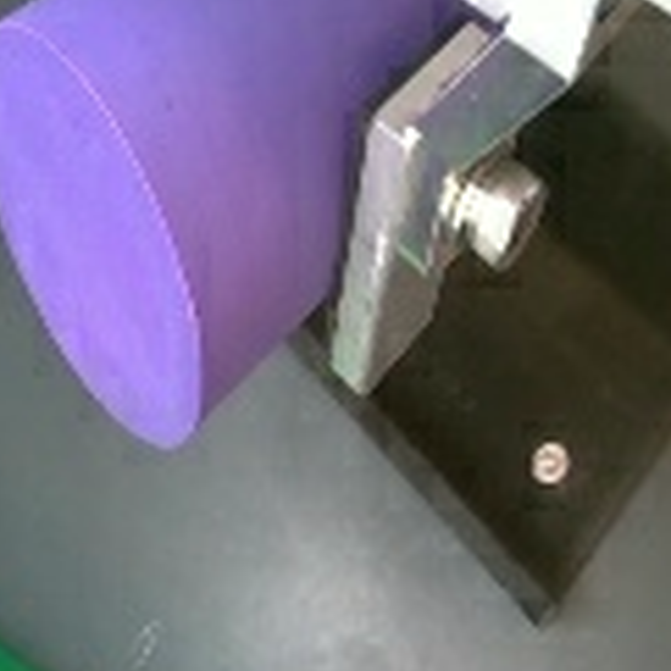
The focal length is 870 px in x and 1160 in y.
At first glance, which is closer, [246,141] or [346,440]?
[246,141]

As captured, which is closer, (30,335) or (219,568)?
(219,568)

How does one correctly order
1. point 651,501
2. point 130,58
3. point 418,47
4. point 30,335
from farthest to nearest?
point 30,335 > point 651,501 > point 418,47 > point 130,58

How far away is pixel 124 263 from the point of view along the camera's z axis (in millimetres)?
122

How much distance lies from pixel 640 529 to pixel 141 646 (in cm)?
17.7

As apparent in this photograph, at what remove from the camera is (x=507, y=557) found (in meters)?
0.235

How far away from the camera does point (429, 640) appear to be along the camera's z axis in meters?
0.299

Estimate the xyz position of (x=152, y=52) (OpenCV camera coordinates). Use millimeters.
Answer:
(-25, -29, 116)

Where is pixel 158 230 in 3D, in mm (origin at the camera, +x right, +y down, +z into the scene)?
(-23, -10, 112)

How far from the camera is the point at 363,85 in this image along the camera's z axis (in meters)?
0.134

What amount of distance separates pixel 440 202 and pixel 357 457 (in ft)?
0.662

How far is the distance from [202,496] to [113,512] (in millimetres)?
38

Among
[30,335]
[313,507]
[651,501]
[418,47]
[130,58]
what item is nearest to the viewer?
[130,58]

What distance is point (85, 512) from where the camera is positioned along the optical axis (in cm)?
33.5

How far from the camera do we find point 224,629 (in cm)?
31.5

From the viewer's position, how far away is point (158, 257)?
0.377 ft

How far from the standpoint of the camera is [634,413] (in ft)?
0.952

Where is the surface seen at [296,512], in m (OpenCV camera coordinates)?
(-0.015, 0.048, 0.316)

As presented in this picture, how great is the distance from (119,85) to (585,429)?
21.5cm

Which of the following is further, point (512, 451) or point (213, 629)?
point (213, 629)

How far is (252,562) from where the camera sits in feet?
1.040

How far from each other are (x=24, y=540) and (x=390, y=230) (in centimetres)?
26.6

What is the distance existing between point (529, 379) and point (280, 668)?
11.4 cm
